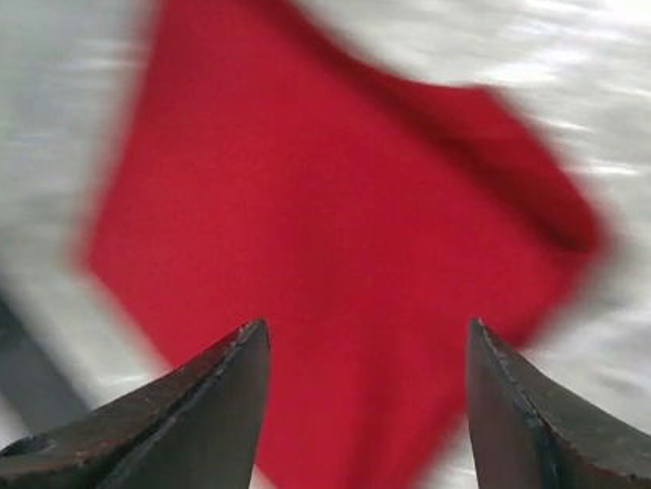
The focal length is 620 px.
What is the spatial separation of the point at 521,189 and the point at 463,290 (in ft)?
0.162

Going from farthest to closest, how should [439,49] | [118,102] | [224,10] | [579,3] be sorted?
[118,102], [224,10], [439,49], [579,3]

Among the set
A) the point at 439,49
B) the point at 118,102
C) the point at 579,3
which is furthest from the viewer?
the point at 118,102

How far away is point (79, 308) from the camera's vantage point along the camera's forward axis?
487 millimetres

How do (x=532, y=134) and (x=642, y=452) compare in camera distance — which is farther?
(x=532, y=134)

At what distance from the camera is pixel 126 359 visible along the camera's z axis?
0.459 m

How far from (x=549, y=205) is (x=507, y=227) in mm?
18

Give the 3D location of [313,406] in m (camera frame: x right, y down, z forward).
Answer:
(-0.006, 0.083, 0.316)

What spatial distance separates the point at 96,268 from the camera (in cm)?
43.0

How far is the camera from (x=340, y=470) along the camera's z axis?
31.2 cm

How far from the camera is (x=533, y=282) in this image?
0.233 m

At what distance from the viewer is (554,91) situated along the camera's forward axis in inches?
9.06

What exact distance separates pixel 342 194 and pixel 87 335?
0.292m

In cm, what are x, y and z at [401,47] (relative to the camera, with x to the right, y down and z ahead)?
(3.4, -8.6, 26.9)

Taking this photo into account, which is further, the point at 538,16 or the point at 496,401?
the point at 538,16

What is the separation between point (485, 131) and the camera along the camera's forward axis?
0.793ft

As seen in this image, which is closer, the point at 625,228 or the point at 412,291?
the point at 625,228

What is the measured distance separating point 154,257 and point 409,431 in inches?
7.45

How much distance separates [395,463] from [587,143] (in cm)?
17.2

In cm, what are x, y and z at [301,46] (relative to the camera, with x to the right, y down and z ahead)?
(-1.1, -9.1, 28.9)

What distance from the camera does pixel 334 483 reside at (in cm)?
31.6

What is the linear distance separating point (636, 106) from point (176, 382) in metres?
0.188

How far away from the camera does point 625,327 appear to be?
22.8 cm
